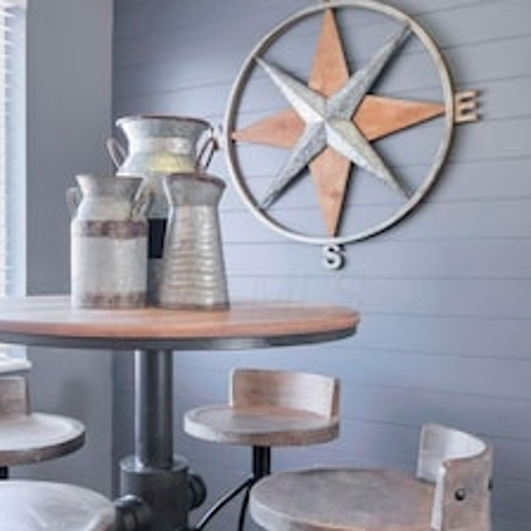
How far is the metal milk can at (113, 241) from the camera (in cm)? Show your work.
Edges: (108, 175), (108, 308)
Physical size ≈ 25.5 cm
Size in pixels = 308 - 175 = 133 px
Focal length ≈ 740 px
Distance from the camera = focal length · physical size / size in pixels = 740 · 25.5 / 133 = 141.9 cm
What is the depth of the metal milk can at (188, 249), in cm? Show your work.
Edges: (193, 173), (193, 310)
Physical size ≈ 26.5 cm
Size in pixels = 310 - 173 = 137 px
Distance from the camera = focal length · physical size / size in pixels = 740 · 26.5 / 137 = 143.1 cm
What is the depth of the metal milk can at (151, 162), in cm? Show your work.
Edges: (214, 129), (147, 288)
Physical size ≈ 35.3 cm
Size in pixels = √((214 - 147)² + (288 - 129)²) = 173 px
Distance from the camera = focal length · physical size / size in pixels = 740 · 35.3 / 173 = 151.0 cm
